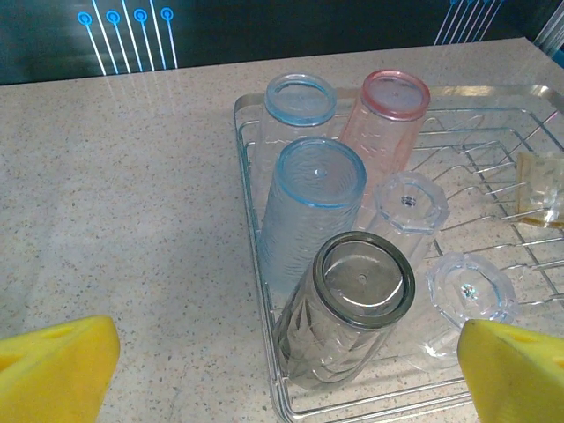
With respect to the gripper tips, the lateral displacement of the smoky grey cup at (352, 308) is 0.04 m right.
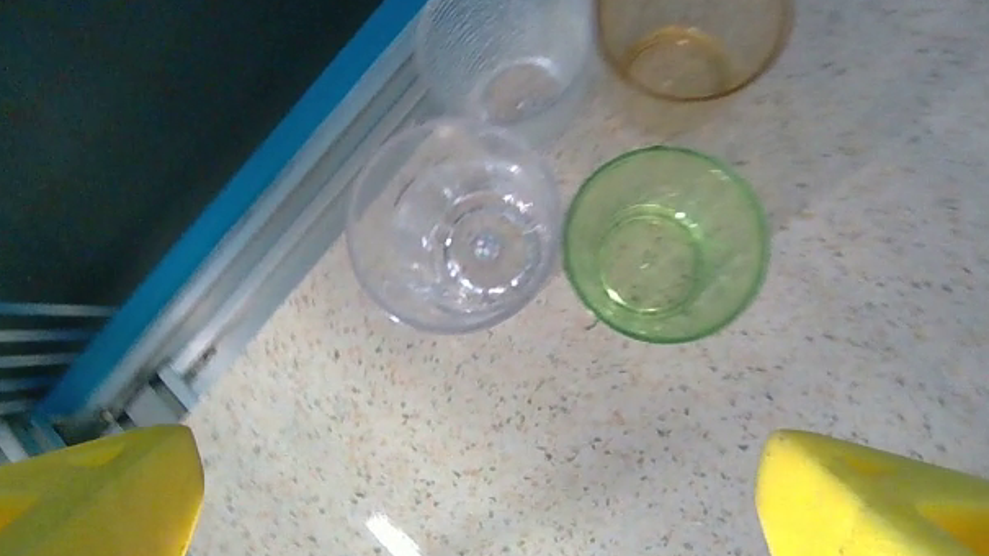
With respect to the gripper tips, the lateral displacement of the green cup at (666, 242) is 0.09 m right.
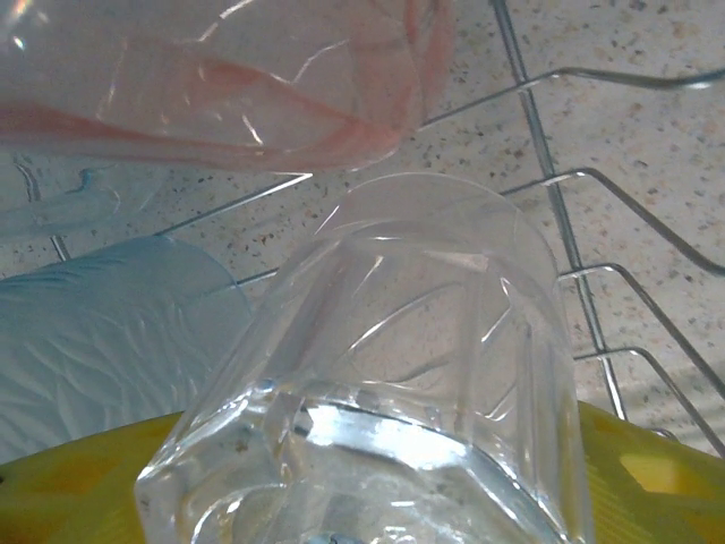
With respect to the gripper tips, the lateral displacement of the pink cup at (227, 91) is 0.05 m left.
